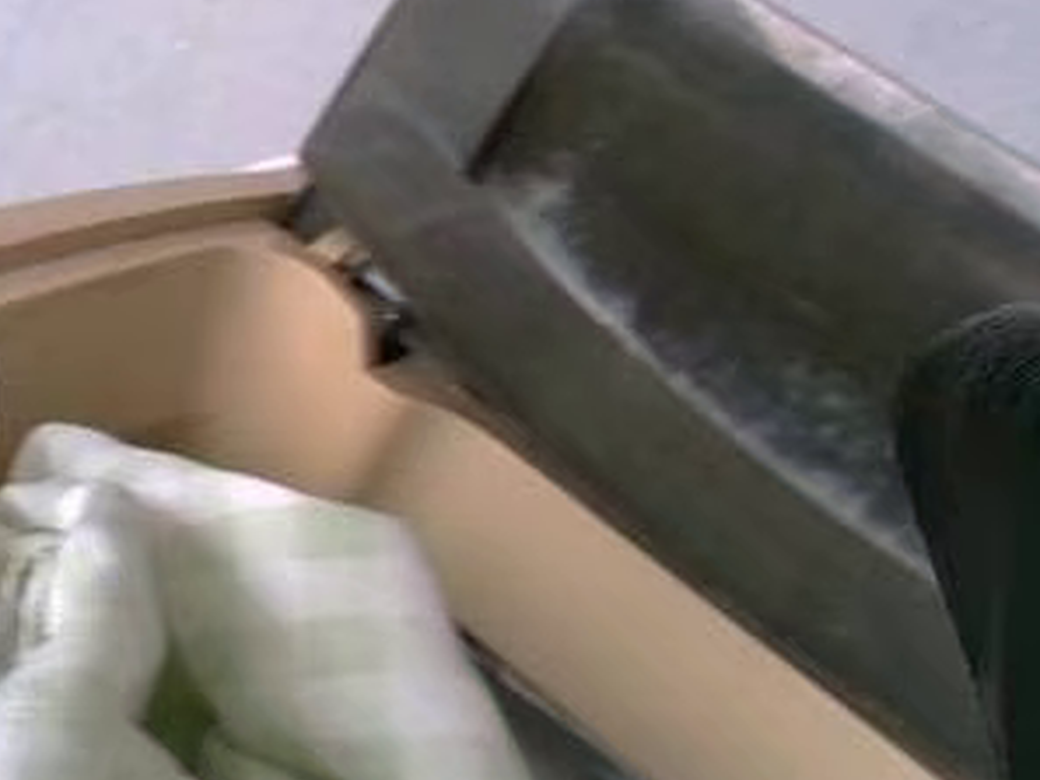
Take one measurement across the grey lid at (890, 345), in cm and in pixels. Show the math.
Actual size ≈ 17.1 cm
Edges: (723, 608), (1013, 154)
Size in pixels = √((1013 − 723)² + (608 − 154)²) = 539 px
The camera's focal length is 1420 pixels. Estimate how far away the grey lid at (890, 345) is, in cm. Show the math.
Depth = focal length × actual size / size in pixels = 1420 × 17.1 / 539 = 45.1 cm
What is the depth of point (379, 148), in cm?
50.2
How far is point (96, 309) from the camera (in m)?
0.413
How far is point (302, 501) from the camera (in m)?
0.272
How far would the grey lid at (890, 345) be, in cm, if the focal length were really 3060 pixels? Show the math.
Depth = focal length × actual size / size in pixels = 3060 × 17.1 / 539 = 97.1 cm
